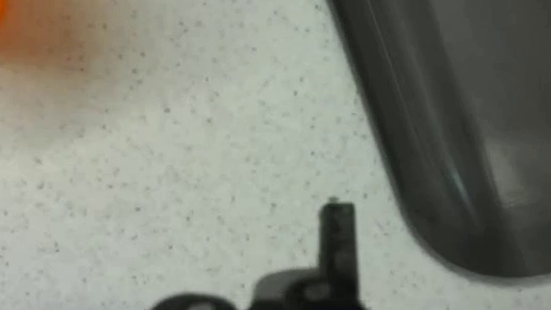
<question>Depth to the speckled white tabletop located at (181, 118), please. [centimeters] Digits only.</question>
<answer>29.9</answer>
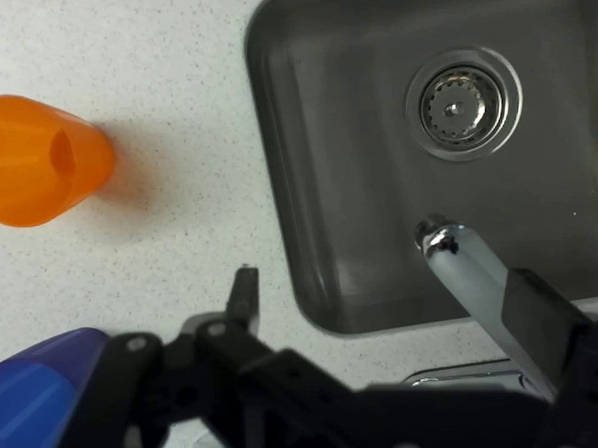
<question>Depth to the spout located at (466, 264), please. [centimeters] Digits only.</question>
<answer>19.3</answer>
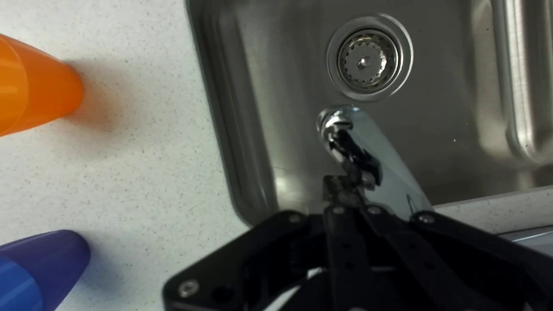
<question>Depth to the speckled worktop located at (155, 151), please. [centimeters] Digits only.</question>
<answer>30.8</answer>
